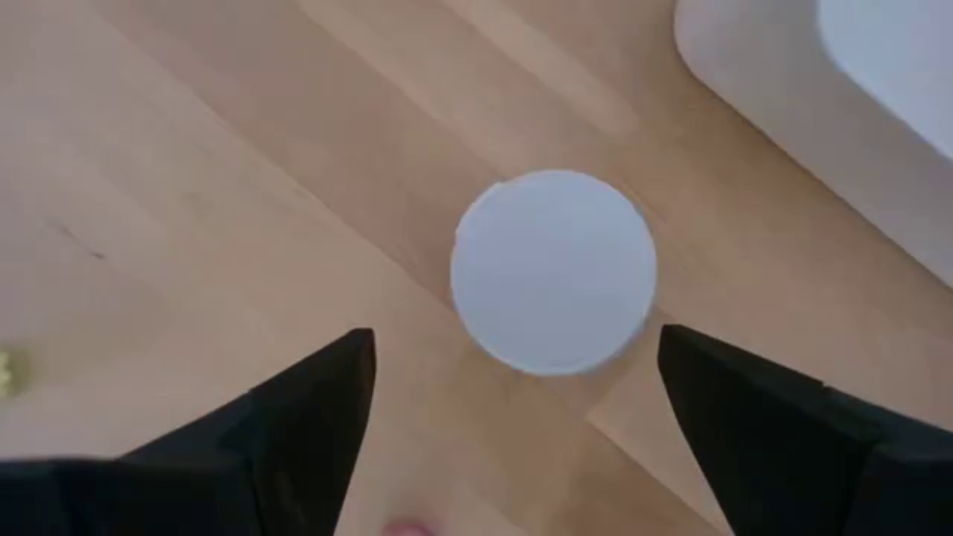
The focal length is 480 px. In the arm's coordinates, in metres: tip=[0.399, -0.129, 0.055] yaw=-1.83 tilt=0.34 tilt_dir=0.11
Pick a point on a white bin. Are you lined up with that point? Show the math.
White bin: at (834, 104)
Going straight down, the gripper lands at: (518, 348)
Error right in the picture ≈ 0.077 m
Error up in the picture ≈ 0.059 m
Picture right, in the arm's axes = (cos(yaw), sin(yaw)) = (cos(-1.83), sin(-1.83)) = (-0.256, -0.967)
Picture up, in the arm's axes = (-sin(yaw), cos(yaw)) = (0.967, -0.256)
Move = error right · picture right + error up · picture up = 0.077 · (-0.256, -0.967) + 0.059 · (0.967, -0.256) = (0.037, -0.090) m
Goal = tip + move = (0.399, -0.129) + (0.037, -0.090) = (0.436, -0.219) m
Length of the move = √(0.037² + (-0.090)²) = 0.097 m
Lined up (within 0.02 m)? 0.097 ≥ 0.02, so no
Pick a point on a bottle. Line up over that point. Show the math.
Bottle: at (551, 268)
Going straight down, the gripper lands at: (518, 348)
Error right in the picture ≈ 0.007 m
Error up in the picture ≈ 0.019 m
Picture right, in the arm's axes = (cos(yaw), sin(yaw)) = (cos(-1.83), sin(-1.83)) = (-0.256, -0.967)
Picture up, in the arm's axes = (-sin(yaw), cos(yaw)) = (0.967, -0.256)
Move = error right · picture right + error up · picture up = 0.007 · (-0.256, -0.967) + 0.019 · (0.967, -0.256) = (0.017, -0.012) m
Goal = tip + move = (0.399, -0.129) + (0.017, -0.012) = (0.416, -0.141) m
Length of the move = √(0.017² + (-0.012)²) = 0.021 m
Lined up before the move (within 0.02 m)? 0.021 ≥ 0.02, so no
